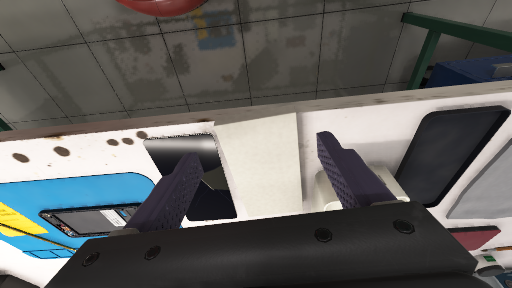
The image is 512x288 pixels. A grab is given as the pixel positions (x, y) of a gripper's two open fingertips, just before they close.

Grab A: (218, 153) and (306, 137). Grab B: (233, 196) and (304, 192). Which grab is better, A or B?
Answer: A

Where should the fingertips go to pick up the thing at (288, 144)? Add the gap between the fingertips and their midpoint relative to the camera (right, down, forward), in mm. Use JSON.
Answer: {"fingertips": [[231, 182], [305, 157]], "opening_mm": 90, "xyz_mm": [12, 30, 224]}

